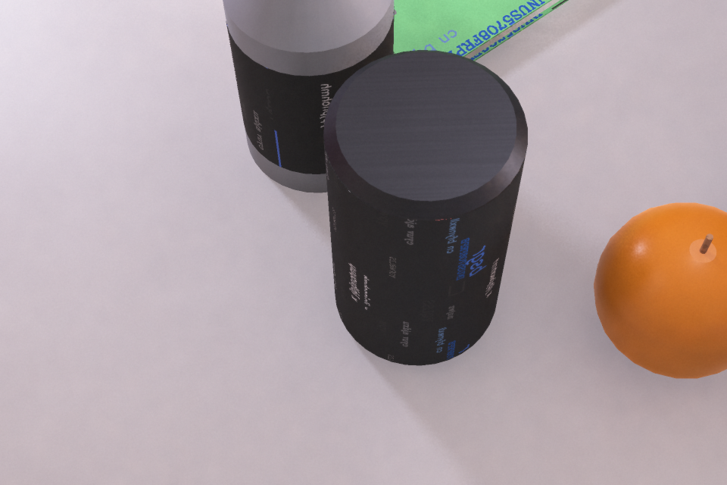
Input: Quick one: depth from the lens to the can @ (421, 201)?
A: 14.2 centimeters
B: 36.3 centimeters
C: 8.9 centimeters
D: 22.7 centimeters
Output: B
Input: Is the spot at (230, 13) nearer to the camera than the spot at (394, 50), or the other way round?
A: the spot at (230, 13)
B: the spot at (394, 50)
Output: A
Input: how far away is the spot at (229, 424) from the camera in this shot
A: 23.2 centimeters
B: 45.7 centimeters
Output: B
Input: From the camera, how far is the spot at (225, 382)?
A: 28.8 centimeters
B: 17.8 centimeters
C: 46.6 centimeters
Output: C
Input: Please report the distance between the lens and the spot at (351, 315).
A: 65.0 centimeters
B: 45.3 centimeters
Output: B
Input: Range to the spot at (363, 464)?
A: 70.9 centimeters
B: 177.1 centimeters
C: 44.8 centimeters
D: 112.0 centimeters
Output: C
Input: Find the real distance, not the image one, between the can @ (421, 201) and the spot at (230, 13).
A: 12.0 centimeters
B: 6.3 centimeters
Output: A
